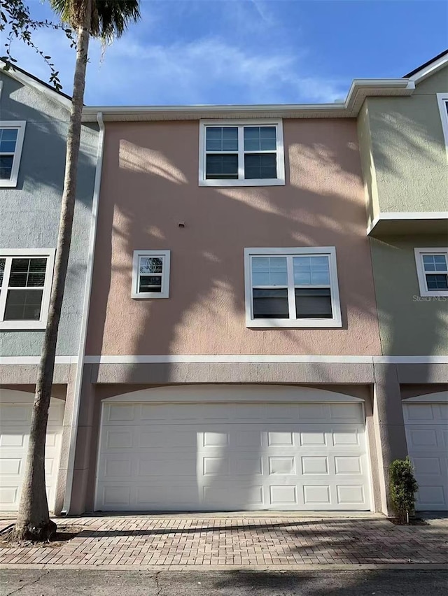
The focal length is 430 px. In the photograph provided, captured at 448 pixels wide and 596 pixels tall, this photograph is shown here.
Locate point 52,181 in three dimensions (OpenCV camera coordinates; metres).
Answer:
(-4.07, -2.76, 10.12)

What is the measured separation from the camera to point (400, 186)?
9.26 metres

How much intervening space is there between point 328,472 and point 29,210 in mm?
8788

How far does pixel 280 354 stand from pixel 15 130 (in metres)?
8.49

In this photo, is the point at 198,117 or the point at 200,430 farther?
the point at 198,117

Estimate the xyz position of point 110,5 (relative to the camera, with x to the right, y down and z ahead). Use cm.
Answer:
(-252, -648, 948)

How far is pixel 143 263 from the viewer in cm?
965

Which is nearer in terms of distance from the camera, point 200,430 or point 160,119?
point 200,430

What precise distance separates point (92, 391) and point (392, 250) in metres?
7.18

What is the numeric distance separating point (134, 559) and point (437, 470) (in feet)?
20.2

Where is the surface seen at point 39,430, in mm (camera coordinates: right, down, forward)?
(-2984, 2146, 6910)

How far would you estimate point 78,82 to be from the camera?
8.38m

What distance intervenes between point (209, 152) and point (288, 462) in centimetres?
732

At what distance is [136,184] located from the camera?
1017cm

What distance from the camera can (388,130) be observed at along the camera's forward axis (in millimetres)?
9648

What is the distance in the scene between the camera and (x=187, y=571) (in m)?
5.43

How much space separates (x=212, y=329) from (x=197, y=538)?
393 cm

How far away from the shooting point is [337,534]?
6.96 meters

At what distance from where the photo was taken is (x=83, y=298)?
30.7ft

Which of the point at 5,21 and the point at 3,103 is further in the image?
the point at 3,103

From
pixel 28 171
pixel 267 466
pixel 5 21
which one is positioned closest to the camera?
pixel 5 21

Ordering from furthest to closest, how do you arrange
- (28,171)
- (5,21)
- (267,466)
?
(28,171)
(267,466)
(5,21)

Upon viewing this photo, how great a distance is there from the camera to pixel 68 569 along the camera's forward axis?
548 centimetres
